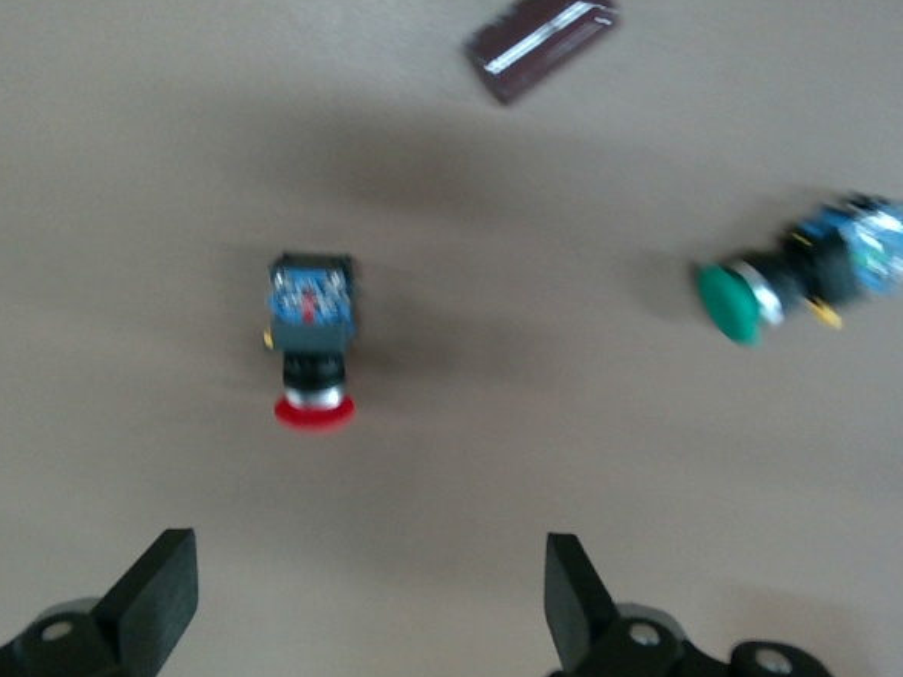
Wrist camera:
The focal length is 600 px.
the green-capped button at pixel column 788, row 280 left/right of gripper = right
remaining TCP advance to the green-capped button at pixel column 788, row 280 (centimeters) = 9.4
the green-capped button at pixel column 788, row 280 offset above or below gripper aim (wrist camera) (centimeters) = up 7.0
